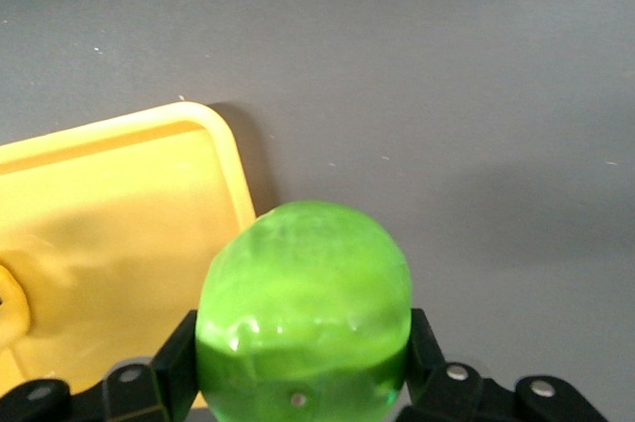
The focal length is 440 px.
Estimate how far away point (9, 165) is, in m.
0.371
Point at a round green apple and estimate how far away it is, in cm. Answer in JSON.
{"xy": [304, 327], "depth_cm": 12.2}
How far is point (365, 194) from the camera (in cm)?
34.8
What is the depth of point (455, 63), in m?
0.315
